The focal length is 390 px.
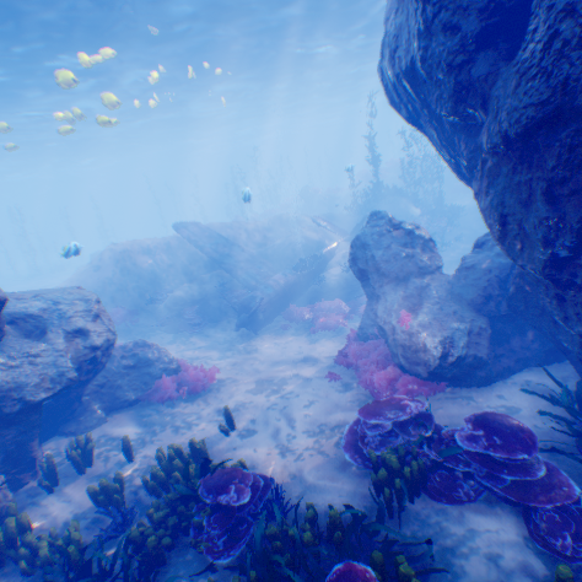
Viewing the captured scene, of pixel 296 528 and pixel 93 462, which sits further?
pixel 93 462

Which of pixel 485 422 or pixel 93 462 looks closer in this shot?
pixel 485 422

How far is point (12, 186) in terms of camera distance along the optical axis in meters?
69.9

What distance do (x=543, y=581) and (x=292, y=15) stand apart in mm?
24710

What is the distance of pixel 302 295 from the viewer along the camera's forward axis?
19.0 meters

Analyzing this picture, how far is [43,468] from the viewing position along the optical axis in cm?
786

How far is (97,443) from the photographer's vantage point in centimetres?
903

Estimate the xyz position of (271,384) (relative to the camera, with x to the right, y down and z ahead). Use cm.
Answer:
(-48, 251, 1030)

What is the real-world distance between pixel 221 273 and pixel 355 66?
2582 cm

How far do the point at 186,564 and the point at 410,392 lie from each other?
5088mm

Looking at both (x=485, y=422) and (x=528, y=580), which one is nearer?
(x=528, y=580)

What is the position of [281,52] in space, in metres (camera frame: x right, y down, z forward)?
(-0.55, -15.85, 27.02)

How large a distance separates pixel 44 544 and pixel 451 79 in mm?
9652

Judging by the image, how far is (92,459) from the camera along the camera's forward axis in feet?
27.6

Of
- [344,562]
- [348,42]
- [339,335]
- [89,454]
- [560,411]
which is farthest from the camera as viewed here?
[348,42]

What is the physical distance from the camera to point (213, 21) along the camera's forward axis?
20.1 m

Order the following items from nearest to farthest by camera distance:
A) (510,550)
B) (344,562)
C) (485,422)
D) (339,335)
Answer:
(344,562) < (510,550) < (485,422) < (339,335)

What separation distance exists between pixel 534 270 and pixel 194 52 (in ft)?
79.1

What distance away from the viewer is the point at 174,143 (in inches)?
2318

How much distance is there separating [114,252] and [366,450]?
1787cm

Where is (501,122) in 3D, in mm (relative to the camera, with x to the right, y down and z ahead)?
(2933, -2329, 5464)

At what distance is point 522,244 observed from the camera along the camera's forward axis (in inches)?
244

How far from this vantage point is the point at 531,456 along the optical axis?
5103 millimetres
